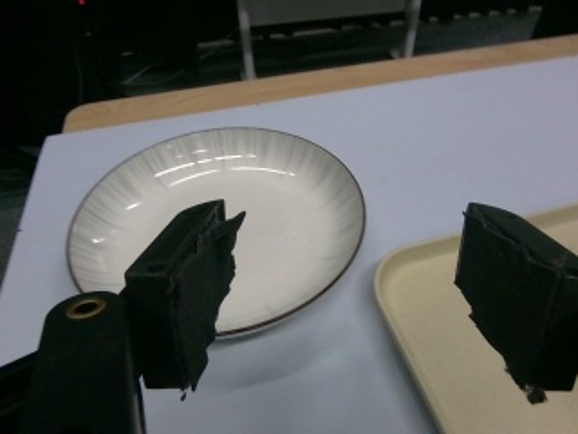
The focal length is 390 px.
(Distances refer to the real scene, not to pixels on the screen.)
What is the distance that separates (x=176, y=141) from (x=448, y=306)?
8.96 inches

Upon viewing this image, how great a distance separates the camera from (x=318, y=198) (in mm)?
281

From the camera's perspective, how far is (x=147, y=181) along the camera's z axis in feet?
0.96

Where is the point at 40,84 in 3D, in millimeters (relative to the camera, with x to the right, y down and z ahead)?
(-728, -391, 1183)

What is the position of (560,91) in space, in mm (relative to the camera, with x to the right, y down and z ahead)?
(292, -135, 403)

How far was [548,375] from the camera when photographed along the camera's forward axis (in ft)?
0.23

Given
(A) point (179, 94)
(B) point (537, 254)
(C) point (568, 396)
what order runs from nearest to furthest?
(B) point (537, 254), (C) point (568, 396), (A) point (179, 94)

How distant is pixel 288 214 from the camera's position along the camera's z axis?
279 mm

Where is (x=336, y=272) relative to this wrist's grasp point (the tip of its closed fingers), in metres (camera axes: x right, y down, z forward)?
(0.011, 0.023, 0.102)

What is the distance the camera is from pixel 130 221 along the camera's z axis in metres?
0.28

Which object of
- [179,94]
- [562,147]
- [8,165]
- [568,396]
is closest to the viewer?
[568,396]

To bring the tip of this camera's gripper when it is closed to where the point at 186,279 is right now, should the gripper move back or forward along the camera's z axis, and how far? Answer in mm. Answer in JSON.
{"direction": "back", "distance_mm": 39}

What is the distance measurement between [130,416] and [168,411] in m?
0.17

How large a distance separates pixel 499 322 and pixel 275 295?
0.530ft

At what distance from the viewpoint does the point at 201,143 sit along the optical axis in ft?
1.02

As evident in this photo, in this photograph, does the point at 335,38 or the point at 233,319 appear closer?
the point at 233,319

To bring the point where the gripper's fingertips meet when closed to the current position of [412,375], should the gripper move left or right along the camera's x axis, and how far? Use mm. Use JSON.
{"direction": "right", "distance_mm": 46}

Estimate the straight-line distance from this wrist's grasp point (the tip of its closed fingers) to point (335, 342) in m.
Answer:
0.12

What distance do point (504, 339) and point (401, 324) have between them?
0.14 metres

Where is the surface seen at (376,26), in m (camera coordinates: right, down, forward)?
(0.480, -1.042, 2.113)

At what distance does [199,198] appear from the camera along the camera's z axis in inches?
11.65

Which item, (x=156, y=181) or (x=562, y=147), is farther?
(x=562, y=147)

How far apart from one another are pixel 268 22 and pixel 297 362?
5.558ft

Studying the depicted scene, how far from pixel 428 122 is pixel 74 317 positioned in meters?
0.36

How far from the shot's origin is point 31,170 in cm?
122.4

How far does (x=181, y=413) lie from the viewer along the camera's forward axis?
7.62 inches
